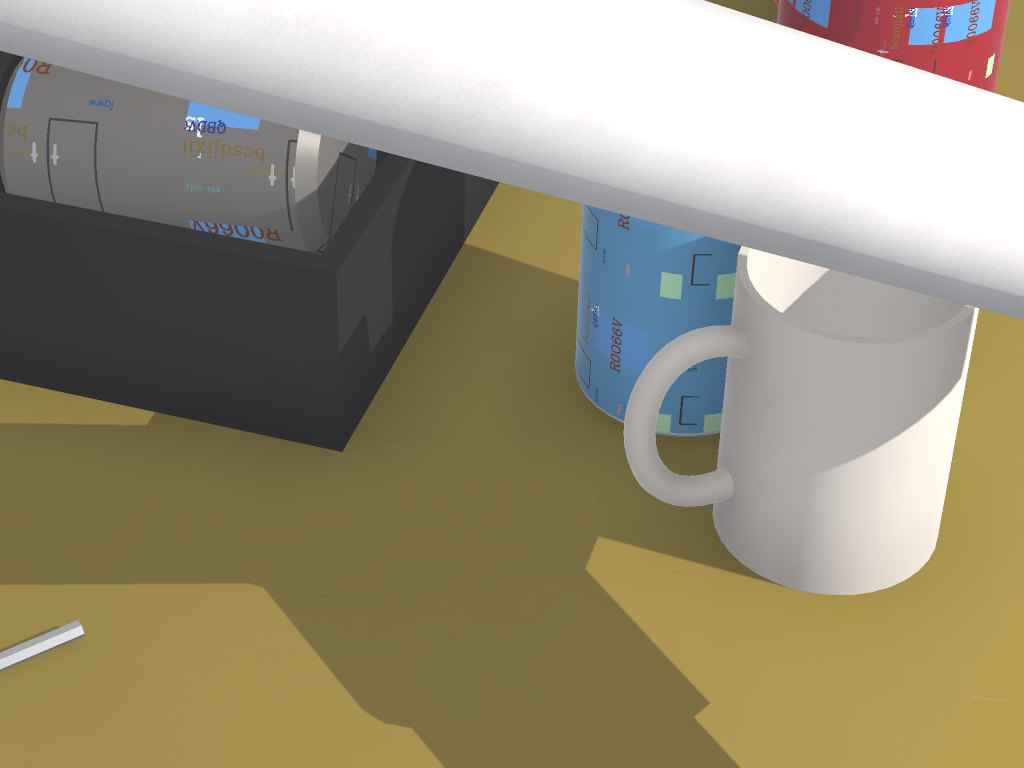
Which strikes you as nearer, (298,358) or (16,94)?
(298,358)

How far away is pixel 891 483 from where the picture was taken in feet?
2.29

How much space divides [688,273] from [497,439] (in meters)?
0.10

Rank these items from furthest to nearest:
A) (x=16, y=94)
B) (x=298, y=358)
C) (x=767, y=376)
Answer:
(x=16, y=94)
(x=298, y=358)
(x=767, y=376)

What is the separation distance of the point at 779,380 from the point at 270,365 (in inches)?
7.14

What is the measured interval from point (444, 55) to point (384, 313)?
33.4 cm

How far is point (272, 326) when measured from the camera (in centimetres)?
75.4

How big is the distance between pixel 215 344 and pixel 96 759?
0.16 meters

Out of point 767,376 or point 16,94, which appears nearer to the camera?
point 767,376

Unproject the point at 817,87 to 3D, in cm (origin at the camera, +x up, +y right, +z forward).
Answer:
(6.7, 6.9, 50.7)

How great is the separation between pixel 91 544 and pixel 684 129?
32.0 centimetres

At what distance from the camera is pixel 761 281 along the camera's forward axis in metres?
0.72

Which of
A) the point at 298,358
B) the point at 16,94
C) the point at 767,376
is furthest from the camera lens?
the point at 16,94

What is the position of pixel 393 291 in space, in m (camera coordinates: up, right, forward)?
(0.033, -0.042, 0.800)

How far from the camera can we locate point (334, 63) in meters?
0.46

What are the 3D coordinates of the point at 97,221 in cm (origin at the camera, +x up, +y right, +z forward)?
(5.4, -13.8, 75.3)

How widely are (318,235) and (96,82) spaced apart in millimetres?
98

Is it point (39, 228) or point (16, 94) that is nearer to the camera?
point (39, 228)

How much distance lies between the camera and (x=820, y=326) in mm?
749

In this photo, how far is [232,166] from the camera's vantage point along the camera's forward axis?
796 mm

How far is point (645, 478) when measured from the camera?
71.2 centimetres

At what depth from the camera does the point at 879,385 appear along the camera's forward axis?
26.54 inches

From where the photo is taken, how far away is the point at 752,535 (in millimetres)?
726
